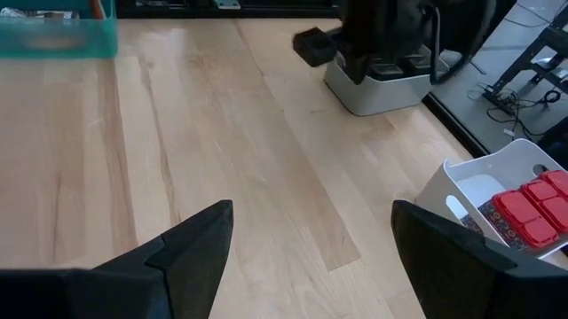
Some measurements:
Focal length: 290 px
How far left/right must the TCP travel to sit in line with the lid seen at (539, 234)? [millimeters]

Right by 266 mm.

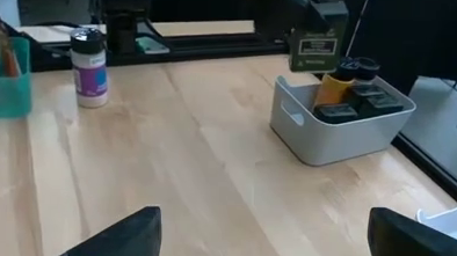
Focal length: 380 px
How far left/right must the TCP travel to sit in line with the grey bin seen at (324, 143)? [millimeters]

Right by 119 mm.

